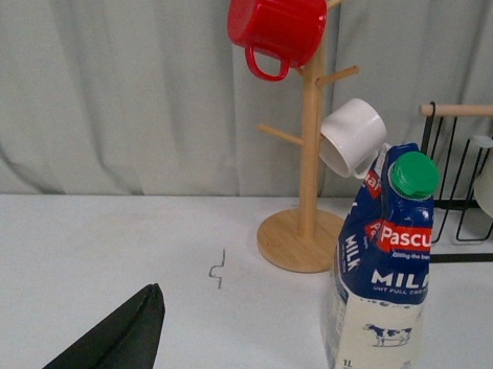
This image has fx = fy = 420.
If the cup were slid straight toward the red mug, would it move left or right across the image?
(A) left
(B) right
A
If this photo were rotated 180 degrees, which side of the red mug would the cup be on: left or right?
(A) left
(B) right
A
